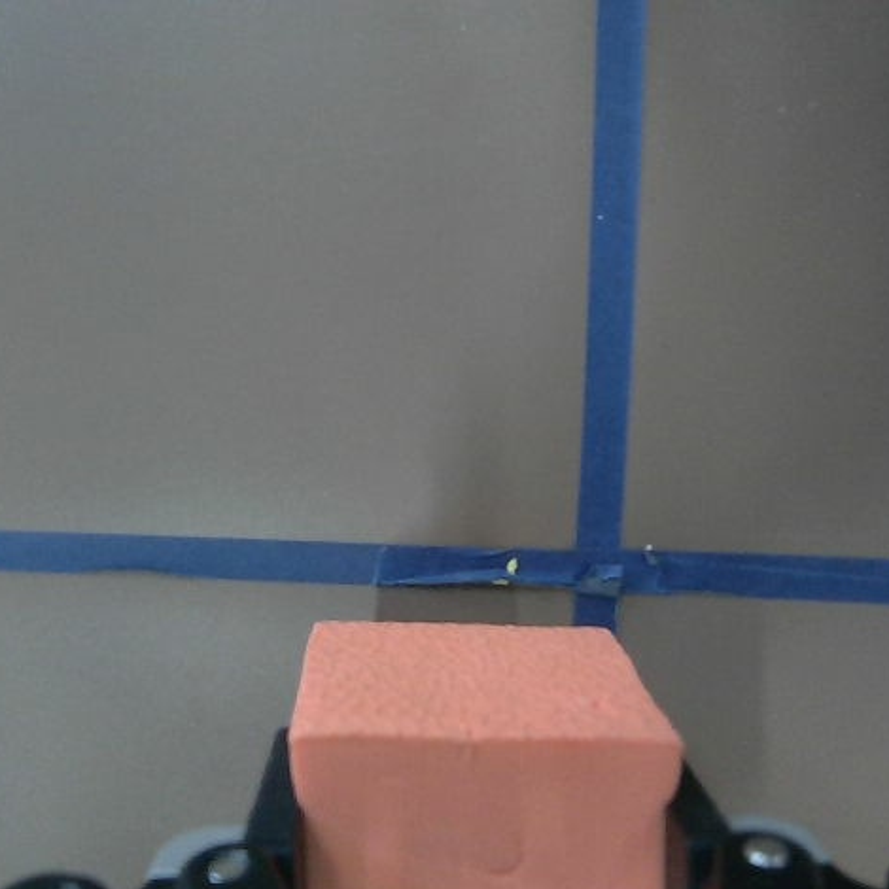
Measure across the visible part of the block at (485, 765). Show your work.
Actual span ≈ 5.6 cm
Edges: (292, 765), (679, 765)
Span in the image = 679 − 292 = 387 px
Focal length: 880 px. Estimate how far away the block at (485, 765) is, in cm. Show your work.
Depth = focal length × actual span / span in the image = 880 × 5.6 / 387 = 12.7 cm
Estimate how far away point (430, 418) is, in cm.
20.8
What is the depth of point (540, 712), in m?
0.133
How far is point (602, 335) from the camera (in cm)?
20.2
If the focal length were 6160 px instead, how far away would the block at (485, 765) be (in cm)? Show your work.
Depth = focal length × actual span / span in the image = 6160 × 5.6 / 387 = 89.1 cm
